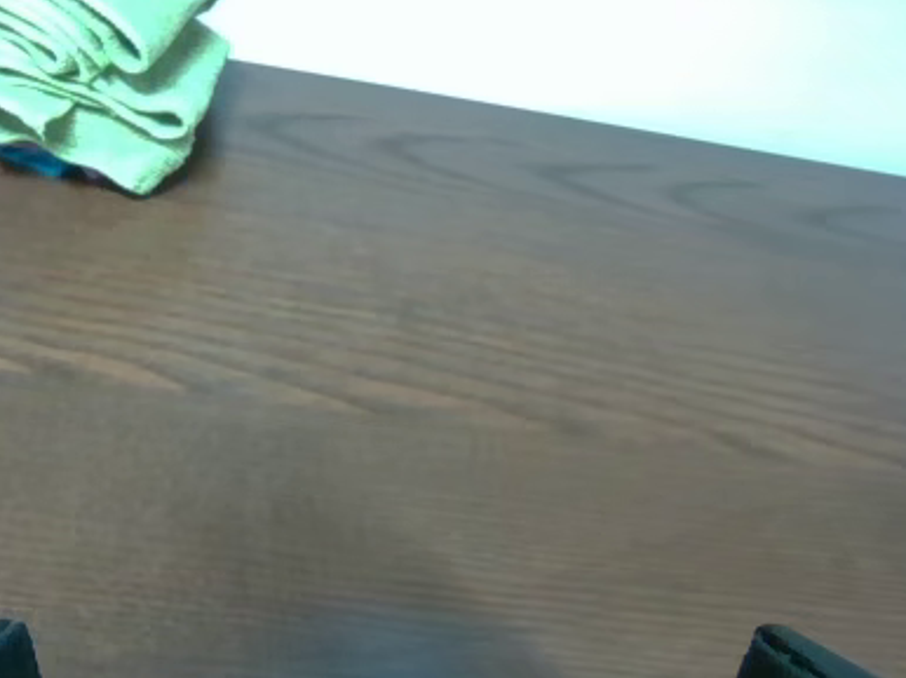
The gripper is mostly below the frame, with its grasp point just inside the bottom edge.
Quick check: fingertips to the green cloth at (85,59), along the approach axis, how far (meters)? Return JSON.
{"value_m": 0.325}
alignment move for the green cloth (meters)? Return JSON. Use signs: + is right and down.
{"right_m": -0.142, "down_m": -0.056}
